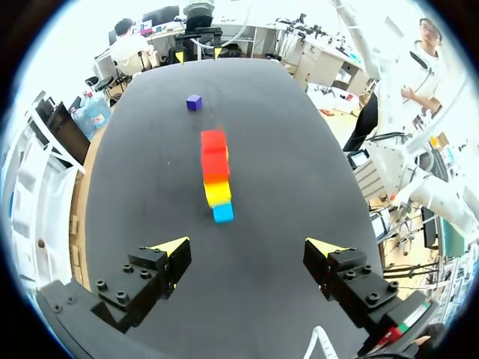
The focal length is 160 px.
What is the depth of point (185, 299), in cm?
19.6
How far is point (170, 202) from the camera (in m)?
0.266
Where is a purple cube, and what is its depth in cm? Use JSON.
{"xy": [193, 101], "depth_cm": 34.5}
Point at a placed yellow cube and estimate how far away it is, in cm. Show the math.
Position in the image: (218, 194)
Edges: (206, 195), (230, 190)
Apparent span = √((230 - 206)² + (195 - 190)²) = 25 px
Real span ≈ 3.1 cm
Depth = focal length × real span / apparent span = 160 × 3.1 / 25 = 19.8 cm
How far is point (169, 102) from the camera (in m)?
0.382
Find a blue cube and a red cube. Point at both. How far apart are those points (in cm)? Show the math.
Blue cube: at (223, 215), depth ≈ 24.3 cm
Red cube: at (215, 166), depth ≈ 17.6 cm
Offset across the image ≈ 6.9 cm
Depth offset = 24.3 - 17.6 = 6.7 cm
Total distance = √(offset across the image² + depth offset²) = √(6.9² + 6.7²) = 9.6 cm
